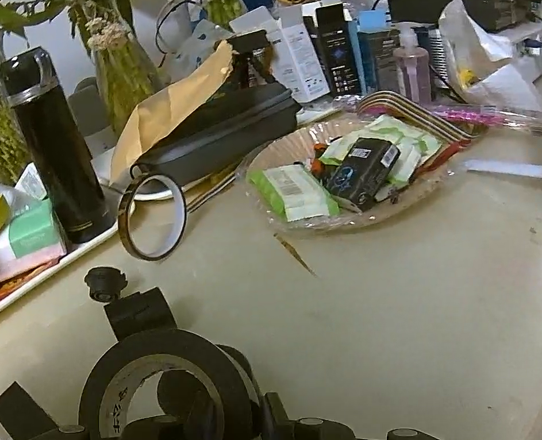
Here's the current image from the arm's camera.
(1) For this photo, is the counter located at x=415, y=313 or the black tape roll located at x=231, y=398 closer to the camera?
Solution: The nearer one is the black tape roll.
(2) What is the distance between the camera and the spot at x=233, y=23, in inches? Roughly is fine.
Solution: The depth is 28 inches.
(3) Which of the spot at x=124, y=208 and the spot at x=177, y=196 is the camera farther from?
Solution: The spot at x=177, y=196, it's more distant.
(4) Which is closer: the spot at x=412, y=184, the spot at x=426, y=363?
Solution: The spot at x=426, y=363 is closer to the camera.
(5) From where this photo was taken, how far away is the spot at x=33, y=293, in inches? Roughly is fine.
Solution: The camera is 17 inches from the spot at x=33, y=293.
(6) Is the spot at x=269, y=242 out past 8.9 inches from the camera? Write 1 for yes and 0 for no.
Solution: 1
